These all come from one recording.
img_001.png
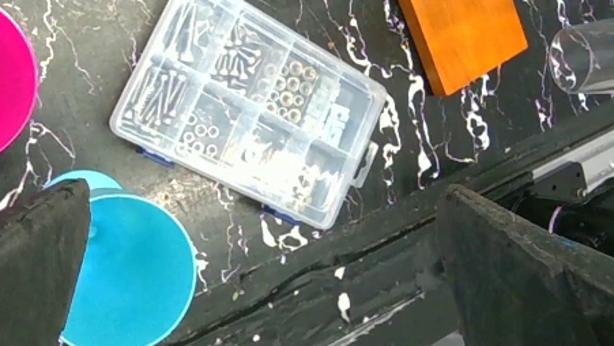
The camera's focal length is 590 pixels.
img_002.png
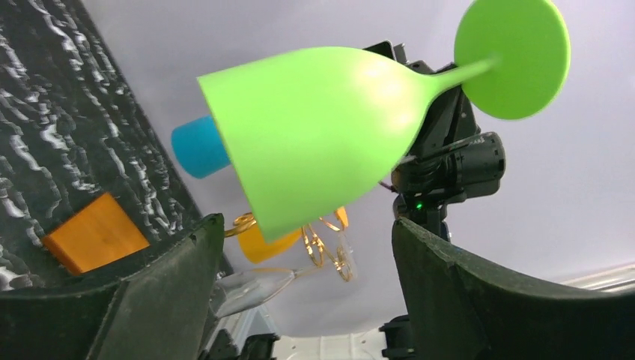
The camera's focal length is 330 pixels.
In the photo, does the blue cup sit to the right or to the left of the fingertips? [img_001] Left
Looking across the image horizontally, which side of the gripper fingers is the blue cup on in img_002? Left
